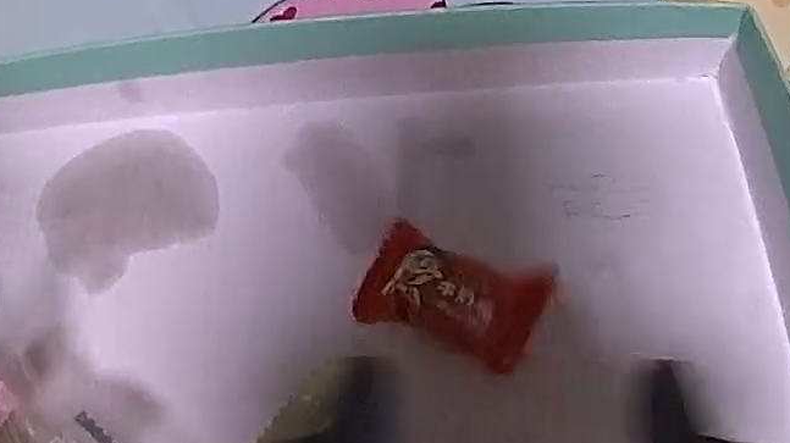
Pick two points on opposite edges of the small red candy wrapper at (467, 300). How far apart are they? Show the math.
Physical size: about 4.3 cm
Endpoints: (370, 263), (537, 327)
Size in pixels = sqrt((537 - 370)^2 + (327 - 263)^2) = 179 px
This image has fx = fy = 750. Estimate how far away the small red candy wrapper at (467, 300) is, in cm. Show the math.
Depth = focal length * physical size / size in pixels = 750 * 4.3 / 179 = 18.0 cm
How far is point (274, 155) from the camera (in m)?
0.197
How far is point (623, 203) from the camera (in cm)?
19.5
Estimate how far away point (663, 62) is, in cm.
20.9
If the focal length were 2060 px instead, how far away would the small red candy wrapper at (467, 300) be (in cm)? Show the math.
Depth = focal length * physical size / size in pixels = 2060 * 4.3 / 179 = 49.5 cm
